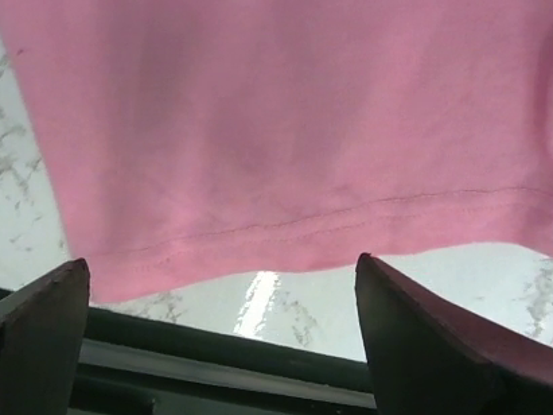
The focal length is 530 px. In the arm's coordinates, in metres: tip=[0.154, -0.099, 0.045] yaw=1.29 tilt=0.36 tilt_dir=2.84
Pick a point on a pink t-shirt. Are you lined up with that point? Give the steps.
Pink t-shirt: pixel (279, 76)
Spot straight below the gripper: (219, 203)
Gap right in the picture ≈ 0.019 m
Gap up in the picture ≈ 0.045 m
Picture right, in the arm's axes = (cos(yaw), sin(yaw)) = (cos(1.29), sin(1.29)) = (0.277, 0.961)
Picture up, in the arm's axes = (-sin(yaw), cos(yaw)) = (-0.961, 0.277)
Move = gap right * picture right + gap up * picture up = 0.019 * (0.277, 0.961) + 0.045 * (-0.961, 0.277) = (-0.038, 0.031) m
New position = tip + move = (0.154, -0.099) + (-0.038, 0.031) = (0.116, -0.068) m
Distance to move = sqrt((-0.038)^2 + 0.031^2) = 0.049 m
Lined up (within 0.02 m)? 0.049 >= 0.02, so no
